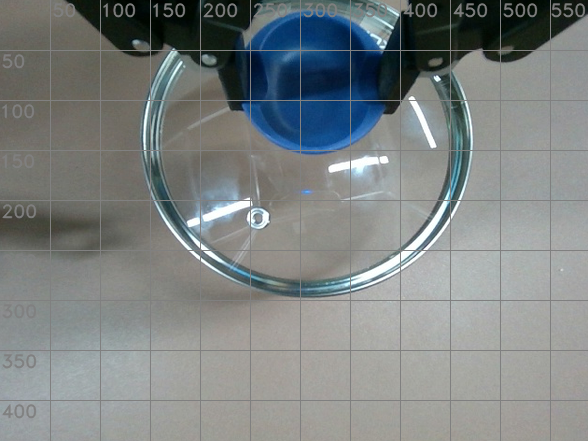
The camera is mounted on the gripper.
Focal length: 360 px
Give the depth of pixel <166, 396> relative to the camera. 26.0 centimetres
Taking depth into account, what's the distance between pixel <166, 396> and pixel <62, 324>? 9.6 centimetres
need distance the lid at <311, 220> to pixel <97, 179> 17.7 centimetres
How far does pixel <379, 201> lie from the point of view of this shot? 28.5 centimetres
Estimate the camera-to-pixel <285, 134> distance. 14.7 centimetres
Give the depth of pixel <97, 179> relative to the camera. 29.1 centimetres
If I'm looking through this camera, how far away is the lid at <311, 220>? 28.2 centimetres
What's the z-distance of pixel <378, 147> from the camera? 29.4 centimetres
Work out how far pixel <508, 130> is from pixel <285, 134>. 24.1 centimetres
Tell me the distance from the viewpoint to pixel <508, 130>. 29.9 centimetres
